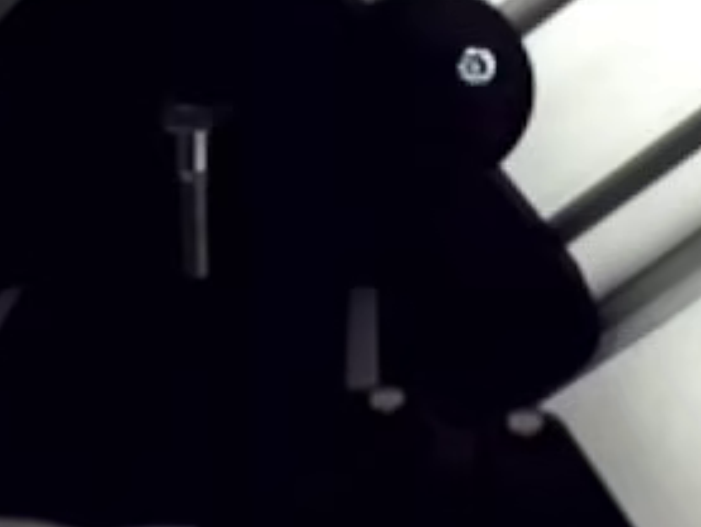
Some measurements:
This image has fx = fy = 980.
Question: Are the camera and pixel <654, 236> less than 11 centimeters apart? Return a boolean.
Answer: False

Question: Depth reading at pixel <608, 120>?
Answer: About 22.2 centimeters.

Question: Checking: how far is pixel <608, 120> from pixel <689, 89>?
Answer: About 2.1 centimeters.

Question: depth from camera for pixel <689, 89>
Answer: About 21.7 centimeters.

Question: Pixel <628, 328> closer than 50 centimeters to the lens? Return a boolean.
Answer: True

Question: how far pixel <628, 328> from pixel <573, 411>
Answer: About 2.7 centimeters.

Question: Depth estimate for pixel <692, 416>, please.
Answer: About 24.8 centimeters.

Question: Work out how far pixel <573, 411> is from the camera's viewpoint.
Answer: About 24.7 centimeters.

